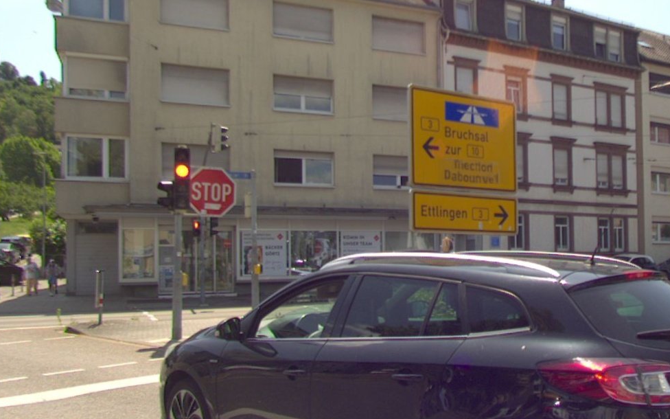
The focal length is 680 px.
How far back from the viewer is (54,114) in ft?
89.4

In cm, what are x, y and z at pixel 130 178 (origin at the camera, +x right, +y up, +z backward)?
(-747, 108, -2718)

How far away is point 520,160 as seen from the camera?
884 cm

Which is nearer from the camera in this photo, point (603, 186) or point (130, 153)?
point (130, 153)

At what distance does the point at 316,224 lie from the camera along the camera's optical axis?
2838 cm

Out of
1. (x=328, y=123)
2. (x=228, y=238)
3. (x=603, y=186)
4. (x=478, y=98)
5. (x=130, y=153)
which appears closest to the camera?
(x=478, y=98)

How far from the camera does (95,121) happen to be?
2761cm

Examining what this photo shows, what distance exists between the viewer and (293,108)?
3396 cm

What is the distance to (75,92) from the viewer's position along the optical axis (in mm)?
27836

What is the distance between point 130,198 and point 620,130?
80.4ft

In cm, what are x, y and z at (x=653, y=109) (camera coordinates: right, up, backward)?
(1792, 554, -3670)

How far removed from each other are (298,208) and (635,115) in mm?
20043

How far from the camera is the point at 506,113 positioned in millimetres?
8819

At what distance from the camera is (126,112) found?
27953mm

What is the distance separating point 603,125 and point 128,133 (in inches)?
916

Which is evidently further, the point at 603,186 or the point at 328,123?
the point at 603,186

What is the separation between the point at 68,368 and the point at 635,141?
33.3 metres

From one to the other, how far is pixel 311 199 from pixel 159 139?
6.13 metres

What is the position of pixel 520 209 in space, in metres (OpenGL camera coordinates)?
(2.43, 0.01, -8.74)

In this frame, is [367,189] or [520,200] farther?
[367,189]

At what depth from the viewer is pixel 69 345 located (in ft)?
41.9

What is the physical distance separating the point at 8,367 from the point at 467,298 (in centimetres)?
878

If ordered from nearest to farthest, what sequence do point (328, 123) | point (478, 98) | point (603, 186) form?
point (478, 98) < point (328, 123) < point (603, 186)
